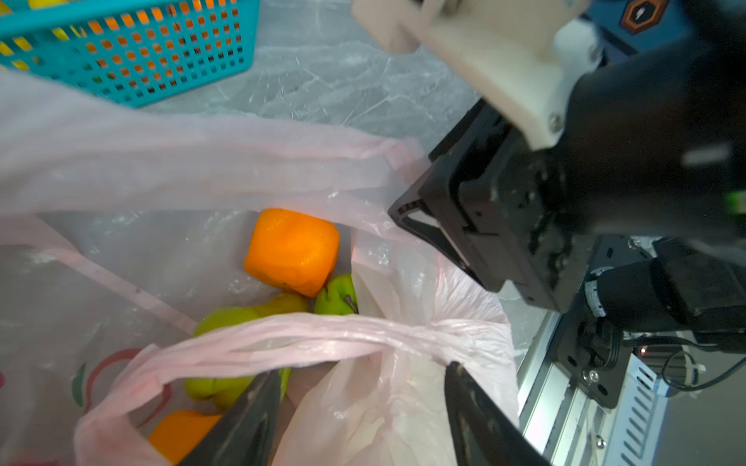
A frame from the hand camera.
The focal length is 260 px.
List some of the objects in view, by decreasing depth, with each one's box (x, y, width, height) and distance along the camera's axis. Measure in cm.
1. blue plastic basket: [0, 0, 260, 107]; 22.5 cm
2. green pear: [314, 274, 43, 41]; 18.8 cm
3. orange block-shaped fruit: [244, 209, 96, 88]; 18.2 cm

